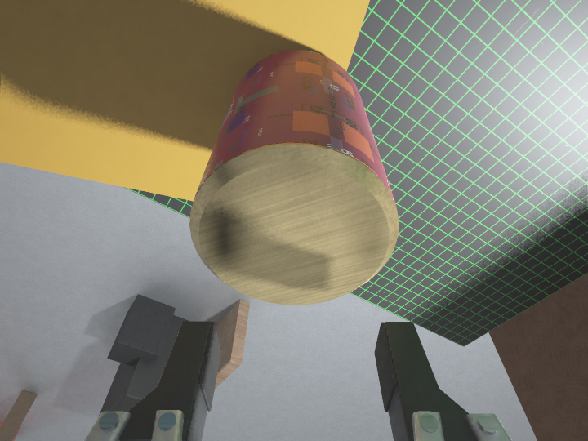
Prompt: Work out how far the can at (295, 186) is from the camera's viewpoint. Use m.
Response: 0.116 meters.

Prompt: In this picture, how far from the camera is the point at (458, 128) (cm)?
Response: 22.1 centimeters.

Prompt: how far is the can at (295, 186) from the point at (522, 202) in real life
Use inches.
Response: 8.1 inches.

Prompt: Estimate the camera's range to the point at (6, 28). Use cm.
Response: 19.1 centimeters.

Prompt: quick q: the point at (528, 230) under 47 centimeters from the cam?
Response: Yes.

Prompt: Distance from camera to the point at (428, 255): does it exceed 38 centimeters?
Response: No.

